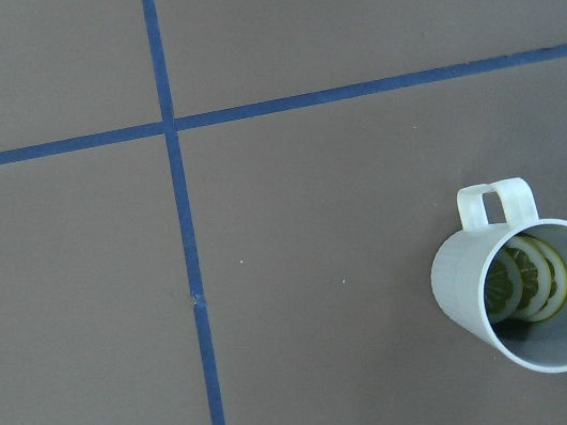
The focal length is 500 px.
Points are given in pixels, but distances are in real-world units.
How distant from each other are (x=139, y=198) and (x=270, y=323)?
0.14m

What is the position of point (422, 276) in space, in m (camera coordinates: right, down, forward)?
(0.105, 0.048, 0.381)

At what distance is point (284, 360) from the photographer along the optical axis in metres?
0.38

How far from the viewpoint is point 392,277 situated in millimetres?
380

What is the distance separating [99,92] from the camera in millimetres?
381

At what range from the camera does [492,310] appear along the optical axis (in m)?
0.36

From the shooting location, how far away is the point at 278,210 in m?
0.38

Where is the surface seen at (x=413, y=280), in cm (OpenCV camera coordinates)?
(9.8, 5.1, 38.1)

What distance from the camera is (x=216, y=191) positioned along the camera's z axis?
0.38 meters

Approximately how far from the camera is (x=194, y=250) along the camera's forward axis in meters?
0.38

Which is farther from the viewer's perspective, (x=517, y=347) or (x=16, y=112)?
(x=16, y=112)

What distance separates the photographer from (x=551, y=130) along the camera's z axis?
386mm

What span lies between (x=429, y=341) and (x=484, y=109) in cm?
18.2

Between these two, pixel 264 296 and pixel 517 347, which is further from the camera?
pixel 264 296

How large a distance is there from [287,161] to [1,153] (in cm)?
22.3

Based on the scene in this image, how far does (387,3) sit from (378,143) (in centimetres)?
11.1

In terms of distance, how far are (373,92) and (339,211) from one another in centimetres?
9.6

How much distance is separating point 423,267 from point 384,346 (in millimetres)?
66

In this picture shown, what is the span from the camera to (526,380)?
0.38 metres

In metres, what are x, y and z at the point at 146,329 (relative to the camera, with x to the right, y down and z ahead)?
(-0.104, 0.089, 0.375)
